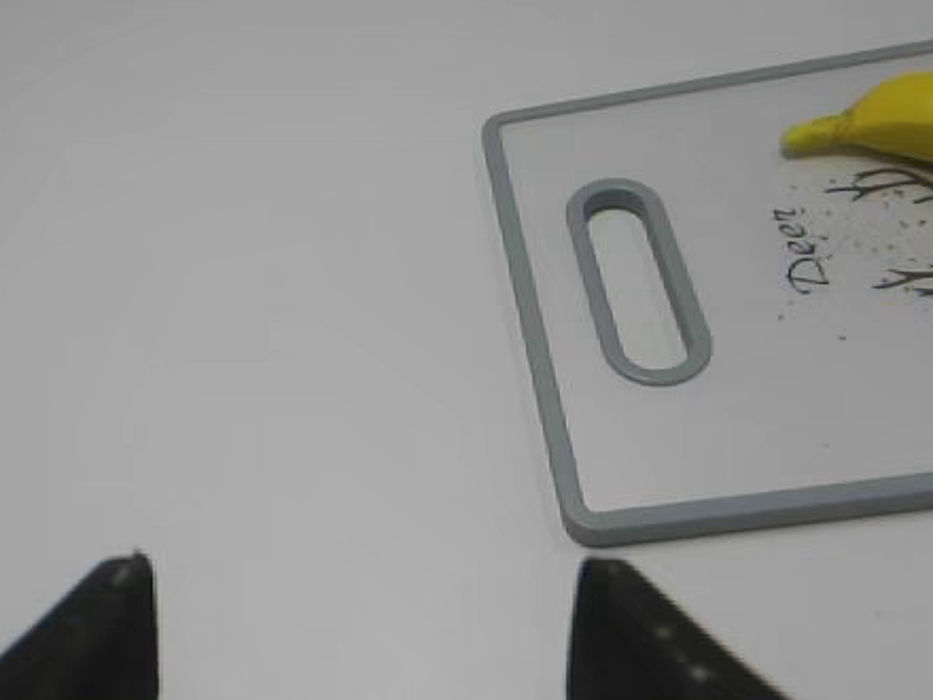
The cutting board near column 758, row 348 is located 31.8 cm from the end effector's fingertips.
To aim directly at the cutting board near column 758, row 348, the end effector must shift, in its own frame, down.
